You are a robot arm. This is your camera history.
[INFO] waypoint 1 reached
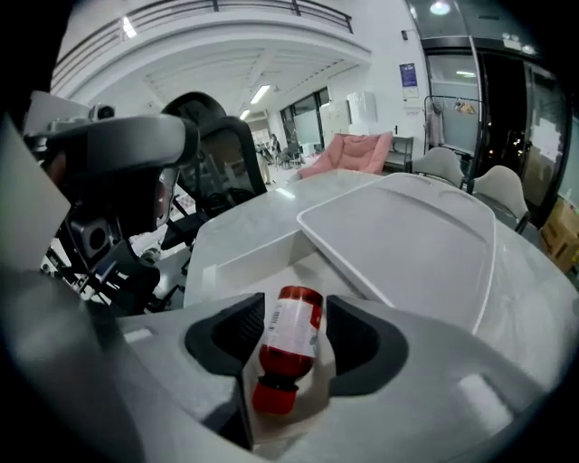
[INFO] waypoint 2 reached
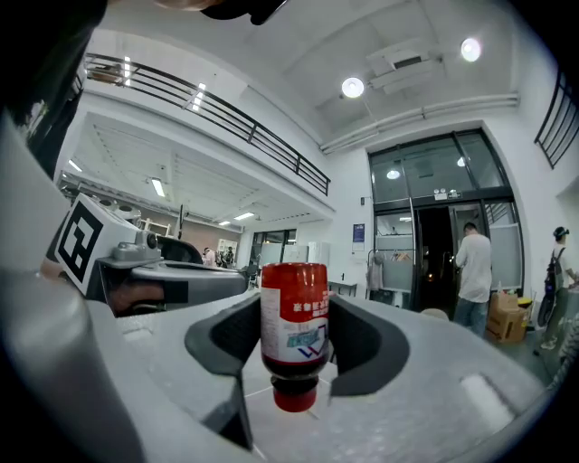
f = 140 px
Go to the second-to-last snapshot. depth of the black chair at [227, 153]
Approximately 437 mm.
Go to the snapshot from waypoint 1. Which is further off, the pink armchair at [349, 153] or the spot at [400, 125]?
The spot at [400, 125].
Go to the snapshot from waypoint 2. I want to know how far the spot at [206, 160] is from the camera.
Approximately 1660 mm.
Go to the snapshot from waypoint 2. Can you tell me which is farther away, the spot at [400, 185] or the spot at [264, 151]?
The spot at [400, 185].
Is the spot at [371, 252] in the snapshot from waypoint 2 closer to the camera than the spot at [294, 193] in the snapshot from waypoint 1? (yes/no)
No.
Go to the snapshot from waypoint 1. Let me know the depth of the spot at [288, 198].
Approximately 432 mm.
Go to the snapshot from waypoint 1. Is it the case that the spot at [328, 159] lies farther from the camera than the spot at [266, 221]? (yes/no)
Yes.
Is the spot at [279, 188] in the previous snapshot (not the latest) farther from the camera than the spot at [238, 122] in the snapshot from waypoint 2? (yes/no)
No.
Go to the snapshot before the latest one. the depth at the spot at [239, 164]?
Approximately 477 mm.
